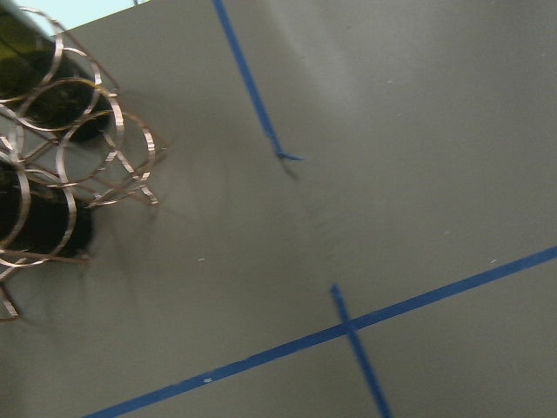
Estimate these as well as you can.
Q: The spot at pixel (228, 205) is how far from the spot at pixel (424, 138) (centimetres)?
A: 20.1 cm.
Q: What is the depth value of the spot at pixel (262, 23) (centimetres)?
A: 43.3 cm.
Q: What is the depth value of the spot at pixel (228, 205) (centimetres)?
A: 39.5 cm.
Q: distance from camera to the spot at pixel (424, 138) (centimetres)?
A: 39.3 cm.
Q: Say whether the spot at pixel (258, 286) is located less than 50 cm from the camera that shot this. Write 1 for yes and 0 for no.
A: 1
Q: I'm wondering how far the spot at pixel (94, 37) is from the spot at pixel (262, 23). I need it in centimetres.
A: 18.6 cm.
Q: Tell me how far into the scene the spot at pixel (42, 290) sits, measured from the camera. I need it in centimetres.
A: 39.1 cm.
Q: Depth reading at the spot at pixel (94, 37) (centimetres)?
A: 44.4 cm.
